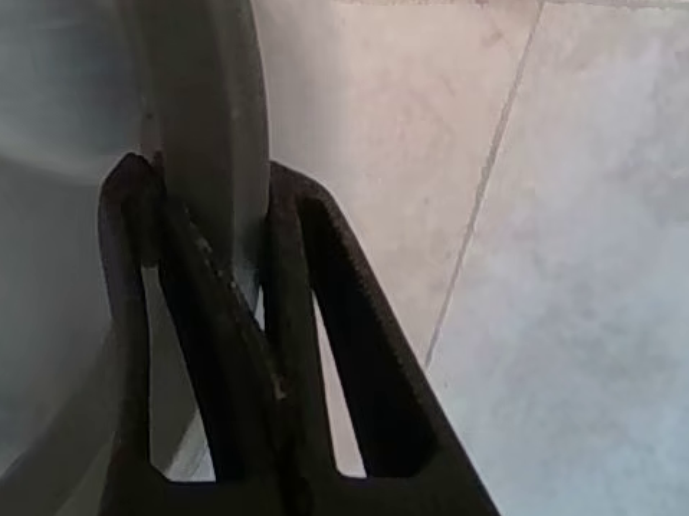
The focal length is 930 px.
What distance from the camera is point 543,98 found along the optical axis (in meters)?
0.493

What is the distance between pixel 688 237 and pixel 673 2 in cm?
16.3

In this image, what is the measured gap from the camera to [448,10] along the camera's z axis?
0.441 metres

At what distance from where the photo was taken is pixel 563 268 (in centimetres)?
57.2

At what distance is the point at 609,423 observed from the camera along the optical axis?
0.676 metres

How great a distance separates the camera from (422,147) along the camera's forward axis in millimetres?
482

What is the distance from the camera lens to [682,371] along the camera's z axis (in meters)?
0.674

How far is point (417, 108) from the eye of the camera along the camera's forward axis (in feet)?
1.535

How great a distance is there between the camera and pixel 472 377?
597mm

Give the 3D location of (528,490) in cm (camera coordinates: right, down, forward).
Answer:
(12.5, 16.4, 68.9)

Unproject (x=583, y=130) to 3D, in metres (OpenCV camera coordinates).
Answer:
(0.122, -0.068, 0.516)

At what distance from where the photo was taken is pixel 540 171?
52.2 centimetres

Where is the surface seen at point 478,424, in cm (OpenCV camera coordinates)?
(8.3, 10.8, 62.8)
